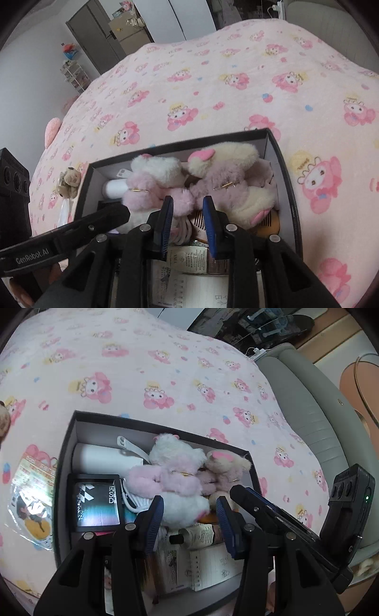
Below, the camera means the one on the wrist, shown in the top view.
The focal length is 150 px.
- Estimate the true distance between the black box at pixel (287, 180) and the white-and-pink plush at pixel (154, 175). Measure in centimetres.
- It's about 14.4 centimetres.
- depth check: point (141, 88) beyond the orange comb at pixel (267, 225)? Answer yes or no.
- Yes.
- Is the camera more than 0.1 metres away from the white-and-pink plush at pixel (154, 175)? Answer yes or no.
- Yes.
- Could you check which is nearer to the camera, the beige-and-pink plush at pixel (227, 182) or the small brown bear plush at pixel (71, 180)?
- The closer one is the beige-and-pink plush.
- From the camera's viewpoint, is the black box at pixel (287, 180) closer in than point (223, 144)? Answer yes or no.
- Yes.
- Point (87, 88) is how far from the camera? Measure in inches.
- Looks like 42.5 inches.
